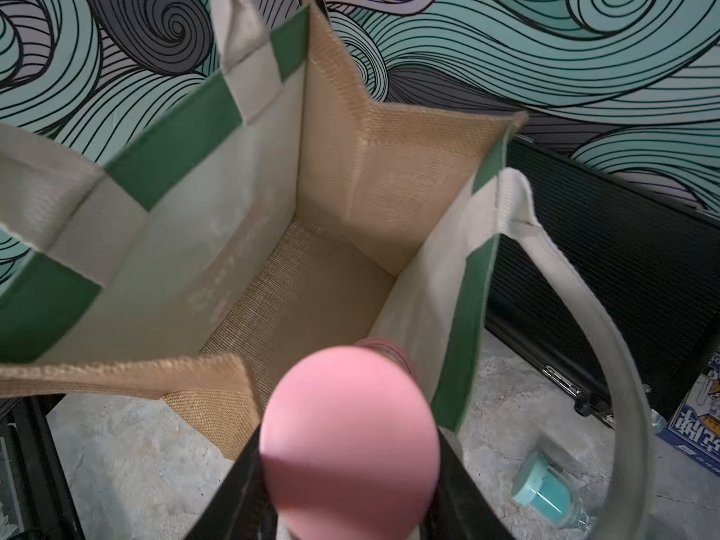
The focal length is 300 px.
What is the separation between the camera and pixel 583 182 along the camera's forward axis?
1.157 ft

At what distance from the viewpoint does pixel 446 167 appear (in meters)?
0.212

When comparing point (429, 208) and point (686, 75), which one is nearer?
point (429, 208)

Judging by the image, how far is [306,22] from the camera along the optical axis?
0.182 m

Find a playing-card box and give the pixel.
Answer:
(719, 421)

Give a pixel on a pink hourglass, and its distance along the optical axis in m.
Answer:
(349, 434), 0.073 m

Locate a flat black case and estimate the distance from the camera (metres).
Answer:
(608, 289), 0.300 metres

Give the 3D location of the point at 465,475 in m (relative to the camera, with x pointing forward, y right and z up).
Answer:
(0.072, 0.024, -0.044)

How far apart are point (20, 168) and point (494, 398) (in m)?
0.382

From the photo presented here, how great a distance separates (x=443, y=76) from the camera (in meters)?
0.474

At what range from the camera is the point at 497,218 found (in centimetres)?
15.2

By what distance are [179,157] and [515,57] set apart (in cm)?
42.9

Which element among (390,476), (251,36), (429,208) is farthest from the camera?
(429,208)

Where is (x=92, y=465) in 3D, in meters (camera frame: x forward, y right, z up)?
(0.387, -0.354, -0.241)

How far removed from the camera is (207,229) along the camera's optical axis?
0.669 ft

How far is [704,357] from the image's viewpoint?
0.881 ft

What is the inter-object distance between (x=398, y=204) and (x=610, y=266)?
0.223m

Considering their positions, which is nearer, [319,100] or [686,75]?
[319,100]

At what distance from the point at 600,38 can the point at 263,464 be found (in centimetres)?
47.1

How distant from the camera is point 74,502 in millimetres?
369
